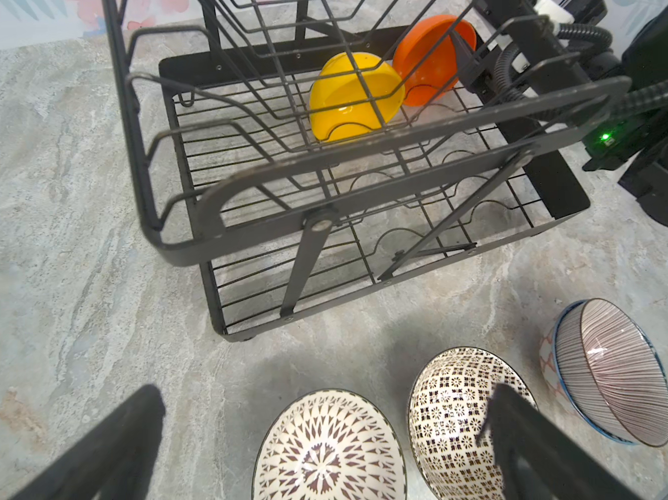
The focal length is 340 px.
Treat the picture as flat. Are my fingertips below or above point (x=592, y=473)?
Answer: above
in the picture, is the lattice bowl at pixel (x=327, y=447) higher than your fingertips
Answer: no
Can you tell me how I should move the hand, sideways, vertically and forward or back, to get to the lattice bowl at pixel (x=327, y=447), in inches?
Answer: 0.1 inches to the right, 8.5 inches down, 4.4 inches forward
